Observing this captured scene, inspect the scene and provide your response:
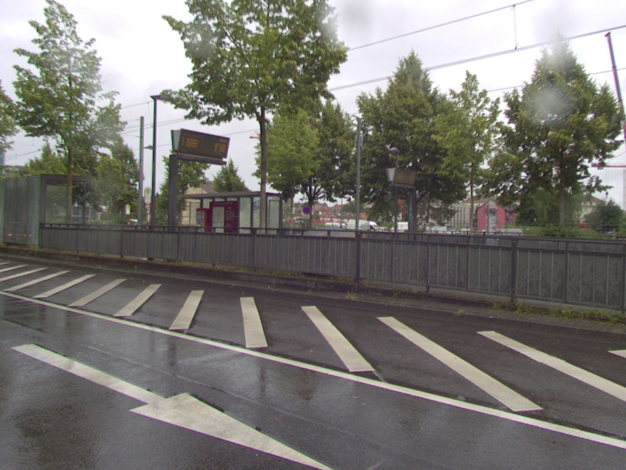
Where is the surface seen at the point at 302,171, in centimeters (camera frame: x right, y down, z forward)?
(-56, -324, 2684)

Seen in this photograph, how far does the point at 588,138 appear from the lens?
27.8 m

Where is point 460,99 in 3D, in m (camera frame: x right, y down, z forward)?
(5.98, -5.30, 20.46)

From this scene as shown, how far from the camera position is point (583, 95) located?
27.0 meters

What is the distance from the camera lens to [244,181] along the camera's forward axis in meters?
48.9

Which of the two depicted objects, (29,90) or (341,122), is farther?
(341,122)

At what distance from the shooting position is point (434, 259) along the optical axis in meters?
8.41

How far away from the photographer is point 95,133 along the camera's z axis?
58.7 feet

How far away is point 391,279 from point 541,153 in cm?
2253

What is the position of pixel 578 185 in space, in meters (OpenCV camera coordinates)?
(16.10, -2.95, 30.78)

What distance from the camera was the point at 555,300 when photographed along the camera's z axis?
23.4ft

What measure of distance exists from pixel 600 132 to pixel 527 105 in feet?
13.4

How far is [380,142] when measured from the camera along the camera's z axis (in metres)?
33.3

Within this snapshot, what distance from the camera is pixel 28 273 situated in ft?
50.1

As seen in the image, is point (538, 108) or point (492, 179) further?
point (492, 179)

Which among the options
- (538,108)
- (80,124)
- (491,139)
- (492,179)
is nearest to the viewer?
(80,124)

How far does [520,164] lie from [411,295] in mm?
23539

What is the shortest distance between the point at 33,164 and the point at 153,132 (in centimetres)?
6870

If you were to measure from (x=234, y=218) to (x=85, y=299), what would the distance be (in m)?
20.8

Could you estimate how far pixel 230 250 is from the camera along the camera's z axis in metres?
11.8

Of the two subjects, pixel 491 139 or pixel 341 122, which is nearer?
pixel 491 139

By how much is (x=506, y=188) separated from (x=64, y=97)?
962 inches

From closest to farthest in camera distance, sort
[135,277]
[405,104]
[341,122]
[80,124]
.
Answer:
[135,277]
[80,124]
[405,104]
[341,122]
